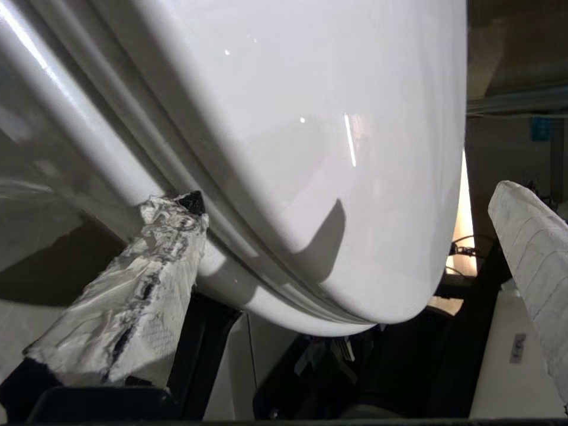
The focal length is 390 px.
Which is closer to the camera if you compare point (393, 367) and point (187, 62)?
Point (187, 62)

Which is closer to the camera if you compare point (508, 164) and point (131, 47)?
Point (131, 47)

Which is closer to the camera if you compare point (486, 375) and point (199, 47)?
Point (199, 47)

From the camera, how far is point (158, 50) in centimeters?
11.1 centimeters

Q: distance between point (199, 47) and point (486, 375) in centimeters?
35.2 centimeters

